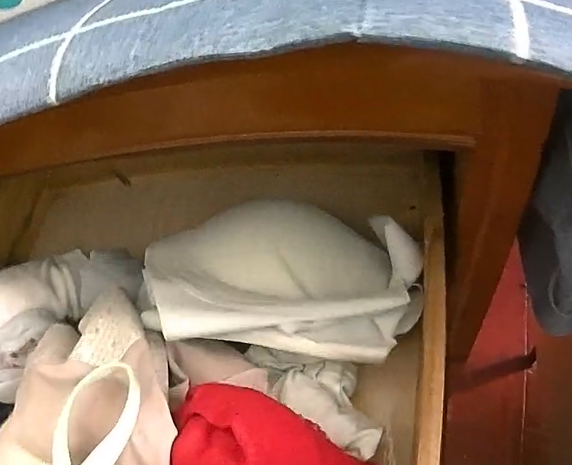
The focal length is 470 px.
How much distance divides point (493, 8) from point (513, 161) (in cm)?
10.4

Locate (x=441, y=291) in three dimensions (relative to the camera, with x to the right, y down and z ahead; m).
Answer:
(0.078, 0.027, 0.226)

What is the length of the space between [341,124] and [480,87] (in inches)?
2.42

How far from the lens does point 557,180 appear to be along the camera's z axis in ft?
0.569

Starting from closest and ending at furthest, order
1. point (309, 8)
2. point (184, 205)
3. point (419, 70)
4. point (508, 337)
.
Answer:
point (309, 8) → point (419, 70) → point (184, 205) → point (508, 337)

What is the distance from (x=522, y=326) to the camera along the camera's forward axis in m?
0.534

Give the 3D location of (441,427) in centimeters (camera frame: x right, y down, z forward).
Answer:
(7.0, 8.3, 18.6)

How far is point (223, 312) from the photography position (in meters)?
0.222

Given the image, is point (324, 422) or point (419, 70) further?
point (324, 422)

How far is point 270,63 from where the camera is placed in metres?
0.170

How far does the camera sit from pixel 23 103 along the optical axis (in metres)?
0.129

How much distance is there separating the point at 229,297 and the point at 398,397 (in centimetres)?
12.0

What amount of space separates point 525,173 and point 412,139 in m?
0.052

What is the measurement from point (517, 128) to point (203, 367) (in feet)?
0.621

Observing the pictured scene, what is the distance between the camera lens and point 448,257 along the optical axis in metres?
0.273

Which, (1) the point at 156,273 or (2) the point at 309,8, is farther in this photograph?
(1) the point at 156,273

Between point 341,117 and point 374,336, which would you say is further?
point 374,336

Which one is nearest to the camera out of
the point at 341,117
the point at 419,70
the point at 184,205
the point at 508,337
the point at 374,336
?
the point at 419,70

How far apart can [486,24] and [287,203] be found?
201 mm

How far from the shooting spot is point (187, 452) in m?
0.174

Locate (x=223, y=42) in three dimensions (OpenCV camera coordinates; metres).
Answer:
(-0.014, -0.047, 0.108)

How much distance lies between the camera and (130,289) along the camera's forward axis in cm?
29.1

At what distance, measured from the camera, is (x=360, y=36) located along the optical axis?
0.098 m
